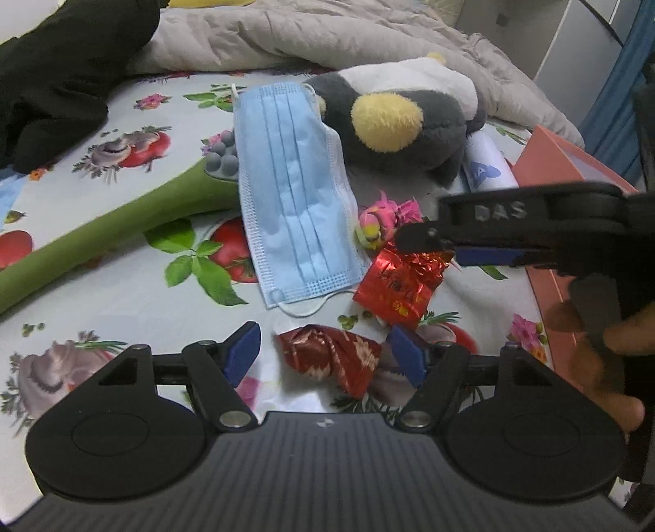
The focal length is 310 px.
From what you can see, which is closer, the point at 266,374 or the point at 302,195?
the point at 266,374

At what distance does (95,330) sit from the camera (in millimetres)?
169

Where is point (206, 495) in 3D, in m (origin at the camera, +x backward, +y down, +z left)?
(-0.037, 0.040, 0.020)

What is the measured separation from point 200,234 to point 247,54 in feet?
1.283

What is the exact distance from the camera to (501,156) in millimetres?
346

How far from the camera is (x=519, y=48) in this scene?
137.8 cm

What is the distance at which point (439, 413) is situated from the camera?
0.200 feet

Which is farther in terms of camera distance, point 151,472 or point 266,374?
point 266,374

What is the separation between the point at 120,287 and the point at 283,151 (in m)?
0.167

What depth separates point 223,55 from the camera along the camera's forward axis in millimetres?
428

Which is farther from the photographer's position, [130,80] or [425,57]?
[130,80]

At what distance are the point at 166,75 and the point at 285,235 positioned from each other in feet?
1.474

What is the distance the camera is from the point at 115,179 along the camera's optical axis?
0.257 metres

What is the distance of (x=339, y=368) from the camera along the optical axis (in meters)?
0.165

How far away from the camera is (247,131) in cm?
22.9

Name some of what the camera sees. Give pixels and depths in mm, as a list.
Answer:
- green plush stem (102, 233): 195 mm
- dark red foil wrapper (332, 356): 169 mm
- fruit-print bed sheet (123, 295): 192 mm

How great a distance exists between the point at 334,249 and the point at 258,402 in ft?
0.410

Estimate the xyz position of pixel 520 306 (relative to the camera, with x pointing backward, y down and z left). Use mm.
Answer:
(-262, 50, -195)
